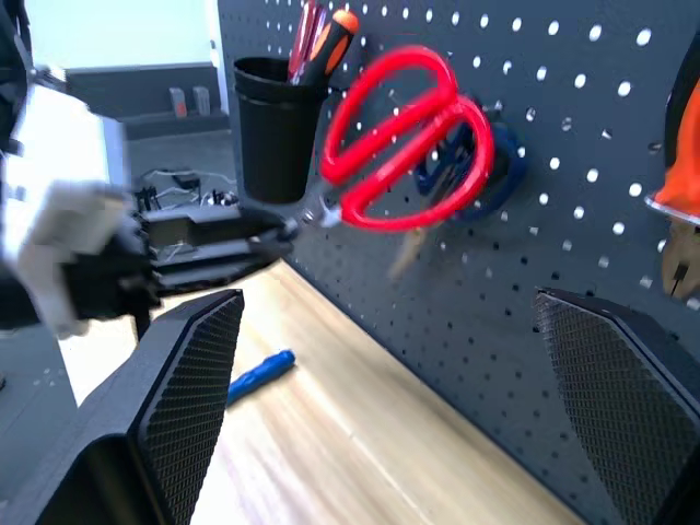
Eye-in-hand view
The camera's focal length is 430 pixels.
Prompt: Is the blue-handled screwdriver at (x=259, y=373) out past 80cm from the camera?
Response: no

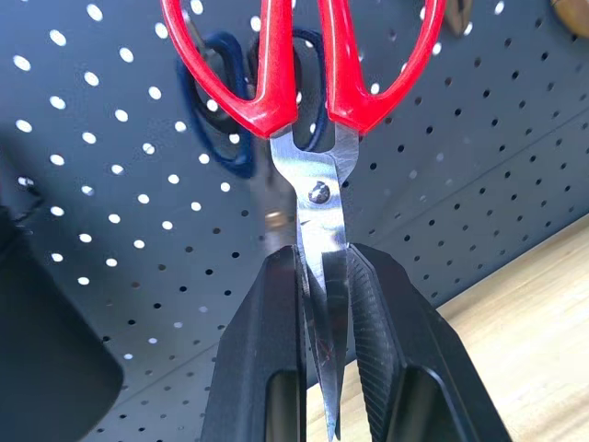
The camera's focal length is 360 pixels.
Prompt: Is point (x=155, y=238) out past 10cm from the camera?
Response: yes

